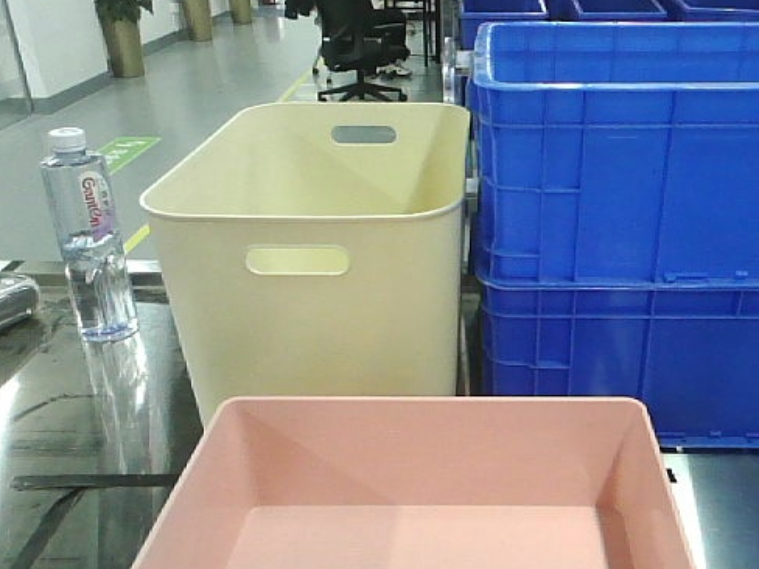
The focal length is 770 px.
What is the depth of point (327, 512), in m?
0.615
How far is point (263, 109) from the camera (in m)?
0.876
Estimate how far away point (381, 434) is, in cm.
59.4
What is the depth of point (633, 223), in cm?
59.5
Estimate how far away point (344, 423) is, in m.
0.589
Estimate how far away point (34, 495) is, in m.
0.636
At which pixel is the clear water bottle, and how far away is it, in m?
(78, 184), 0.801 m
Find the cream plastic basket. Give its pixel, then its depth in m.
(300, 255), 0.948 m
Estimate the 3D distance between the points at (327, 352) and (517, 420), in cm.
16.4
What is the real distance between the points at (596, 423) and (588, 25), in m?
0.451
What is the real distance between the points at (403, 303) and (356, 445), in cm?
11.6
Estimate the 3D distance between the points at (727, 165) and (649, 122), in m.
0.070
